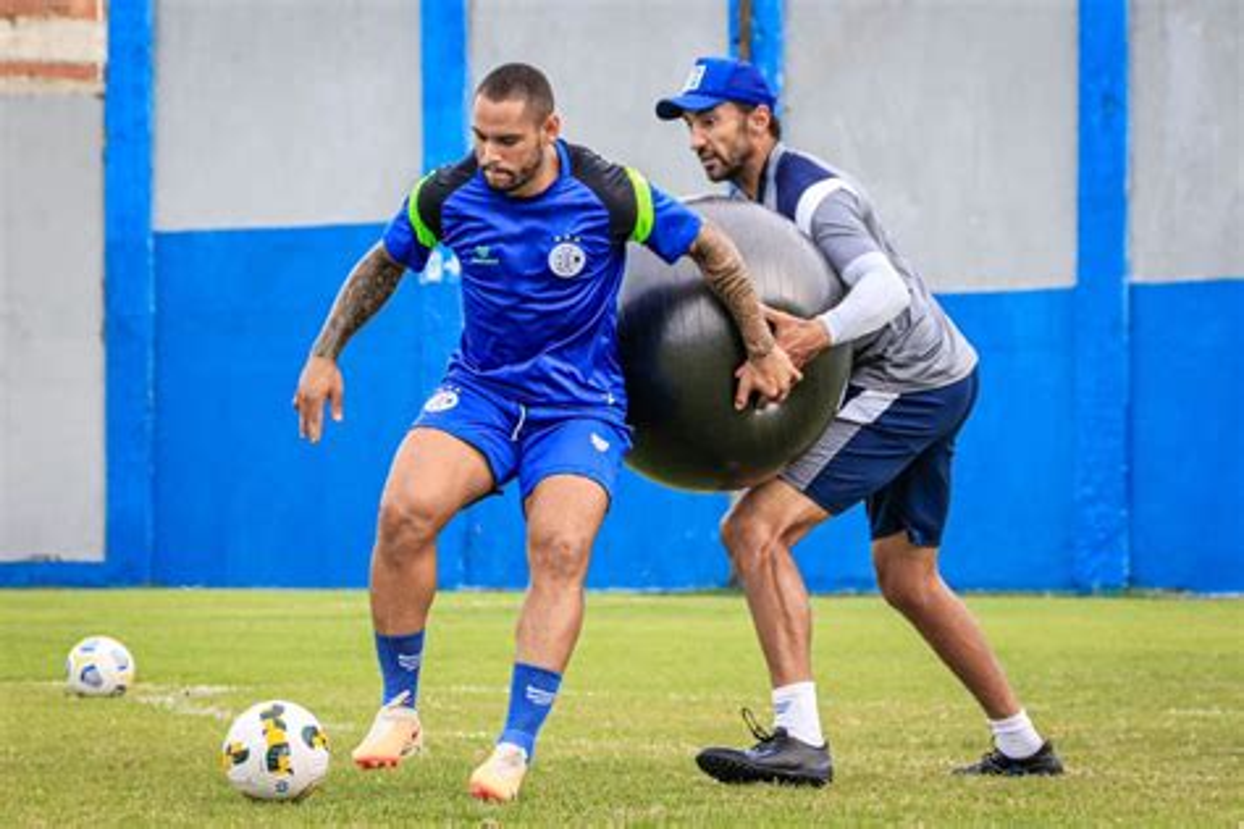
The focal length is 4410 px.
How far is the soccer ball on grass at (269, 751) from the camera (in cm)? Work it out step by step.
Edge pixels: (220, 750), (330, 750)
True size ≈ 30.0 cm
Size in pixels = 330 − 220 = 110 px
Distance = focal length × true size ÷ size in pixels = 4410 × 30.0 ÷ 110 = 1202.7 cm
